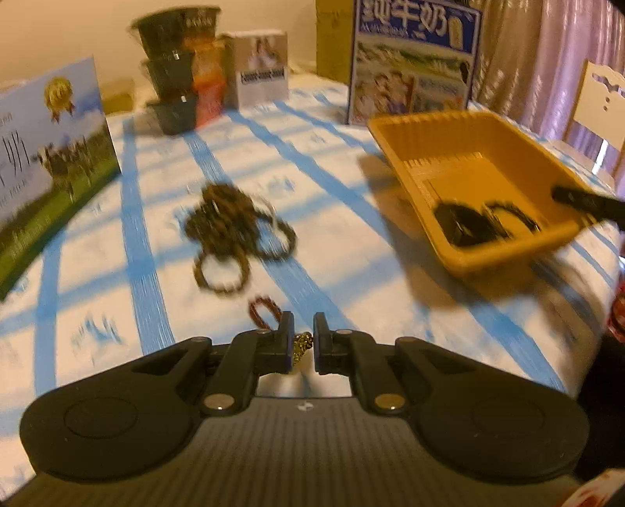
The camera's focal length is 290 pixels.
<question>Hey, which is nearer the camera, the spot at pixel column 531, row 163 or the spot at pixel column 533, row 360?</question>
<answer>spot at pixel column 533, row 360</answer>
<question>How far into the scene is the spot at pixel column 474, row 160, counting from the camera (inches)? Digits only.</question>
<answer>14</answer>
<question>is the camera less than 5 in away from the spot at pixel column 326, row 377
Reply YES or NO.</question>
<answer>NO</answer>
<question>depth of the spot at pixel column 275, row 64
Use inches. Digits only.</question>
<answer>22</answer>
<question>Could you estimate how far the spot at pixel column 400, row 126 is from the camera (inches)? Digits only.</question>
<answer>14</answer>
<question>what is distance of the spot at pixel column 135, row 398 to the camera
Use inches. Digits only.</question>
<answer>2</answer>
